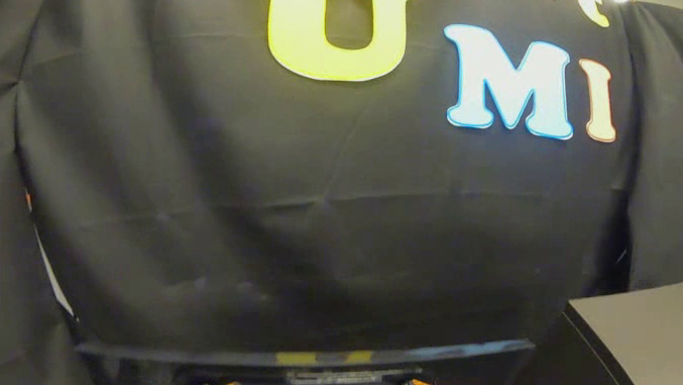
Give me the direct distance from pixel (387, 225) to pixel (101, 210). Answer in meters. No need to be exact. roughly 0.62 meters
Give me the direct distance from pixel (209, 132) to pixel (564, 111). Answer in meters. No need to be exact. roughly 0.89 meters
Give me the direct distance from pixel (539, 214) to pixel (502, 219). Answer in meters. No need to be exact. roughly 0.13 meters
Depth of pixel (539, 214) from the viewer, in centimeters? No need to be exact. roughly 82 centimeters
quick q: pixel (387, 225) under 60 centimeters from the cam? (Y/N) N
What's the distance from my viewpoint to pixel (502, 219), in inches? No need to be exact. roughly 32 inches
